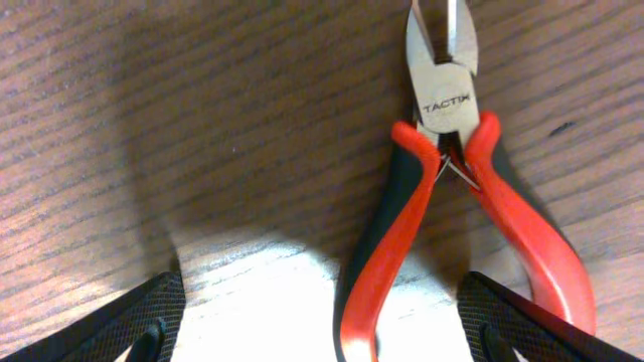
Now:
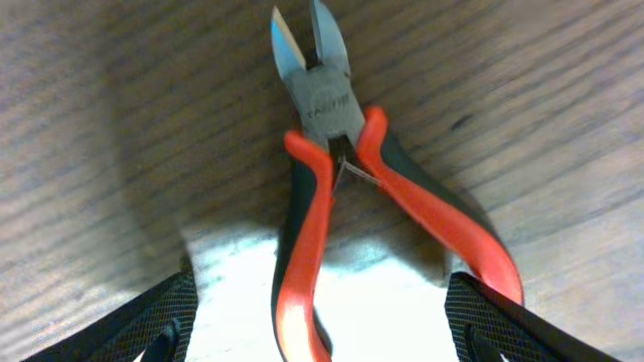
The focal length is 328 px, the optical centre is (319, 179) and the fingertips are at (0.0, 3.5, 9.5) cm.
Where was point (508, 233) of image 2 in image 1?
[593, 248]
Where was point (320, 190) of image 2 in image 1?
[425, 184]
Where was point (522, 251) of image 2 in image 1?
[605, 269]
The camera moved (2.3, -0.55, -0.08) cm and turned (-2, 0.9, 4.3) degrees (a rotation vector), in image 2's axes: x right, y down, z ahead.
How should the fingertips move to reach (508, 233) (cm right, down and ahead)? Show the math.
In image 1: (593, 248)
Lens distortion: small
Without the rotation = (593, 248) rotated by (2, -0.9, -4.3) degrees = (587, 215)
Parallax in x = 587 - 508 = 79 px
Pixels from centre = 587 - 319 = 268 px
Depth = (focal length * move right - pixels from centre * move ahead) / parallax = (328 * 2.3 - 268 * (-0.08)) / 79 = (754.4 - (-21.44)) / 79 = 775.84 / 79 = 9.8 cm
Right of the camera = (x - centre x) * depth / focal length = (508 - 319) * 9.8 / 328 = 5.6 cm
Down from the camera = (y - centre y) * depth / focal length = (233 - 179) * 9.8 / 328 = 1.6 cm
Offset = (right, down, depth) - fingertips = (5.6, 1.6, 9.8) - (0.0, 3.5, 9.5) = (5.6, -1.9, 0.3) cm
Would the fingertips close on that exact spot? no
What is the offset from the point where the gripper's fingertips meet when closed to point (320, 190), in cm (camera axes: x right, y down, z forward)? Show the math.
In image 1: (425, 184)
Lens distortion: small
Without the rotation = (425, 184) rotated by (2, -0.9, -4.3) degrees = (419, 165)
Parallax in x = 419 - 320 = 99 px
Pixels from centre = 419 - 319 = 100 px
Depth = (focal length * move right - pixels from centre * move ahead) / parallax = (328 * 2.3 - 100 * (-0.08)) / 99 = (754.4 - (-8)) / 99 = 762.4 / 99 = 7.7 cm
Right of the camera = (x - centre x) * depth / focal length = (320 - 319) * 7.7 / 328 = 0.0 cm
Down from the camera = (y - centre y) * depth / focal length = (190 - 179) * 7.7 / 328 = 0.3 cm
Offset = (right, down, depth) - fingertips = (0.0, 0.3, 7.7) - (0.0, 3.5, 9.5) = (0.0, -3.2, -1.8) cm
Would the fingertips close on that exact spot? no
